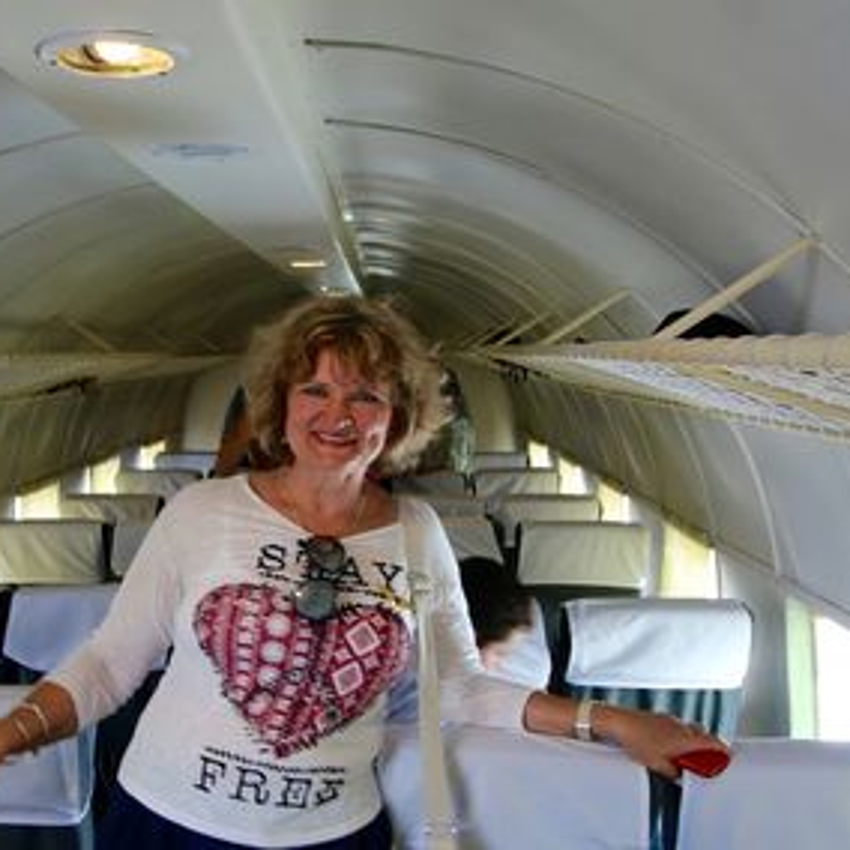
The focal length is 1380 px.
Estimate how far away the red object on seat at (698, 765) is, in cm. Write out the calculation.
Edges: (673, 761), (729, 764)
Real span: about 10.2 cm
Span in pixels = sqrt((729 - 673)^2 + (764 - 761)^2) = 56 px
Distance = focal length * real span / span in pixels = 1380 * 10.2 / 56 = 251.4 cm
